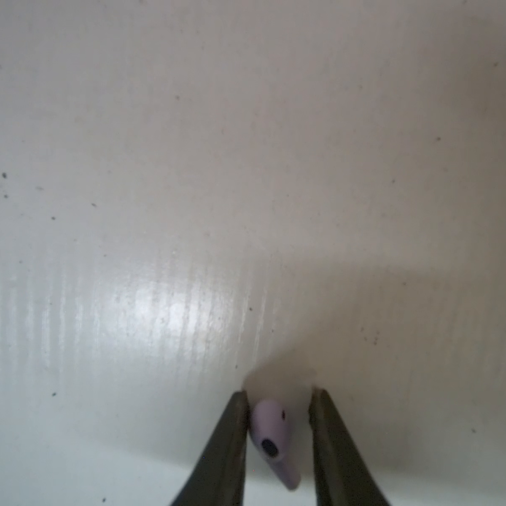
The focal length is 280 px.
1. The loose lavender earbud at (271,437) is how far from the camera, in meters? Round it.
0.09 meters
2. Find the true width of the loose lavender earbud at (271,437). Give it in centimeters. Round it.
1 centimeter
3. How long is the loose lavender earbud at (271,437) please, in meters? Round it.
0.03 meters
